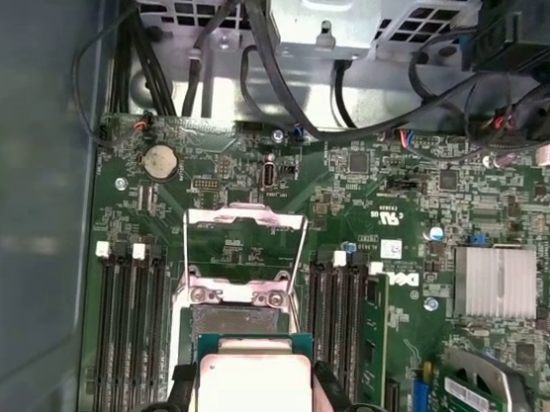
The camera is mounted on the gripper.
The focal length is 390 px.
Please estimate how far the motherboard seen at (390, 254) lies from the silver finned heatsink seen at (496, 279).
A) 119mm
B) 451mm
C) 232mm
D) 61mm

D)

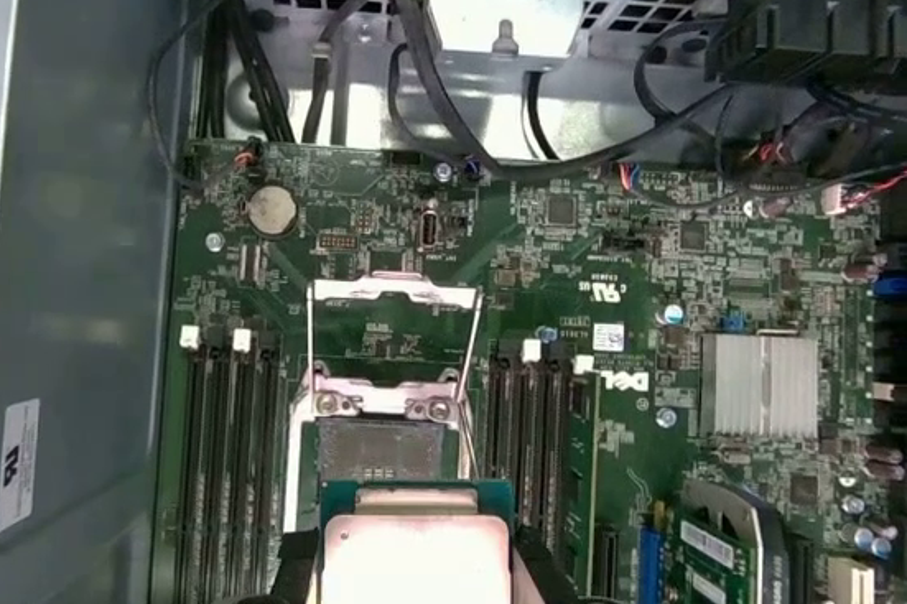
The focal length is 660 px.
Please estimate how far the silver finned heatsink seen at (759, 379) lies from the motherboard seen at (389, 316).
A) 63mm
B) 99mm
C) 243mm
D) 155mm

D)

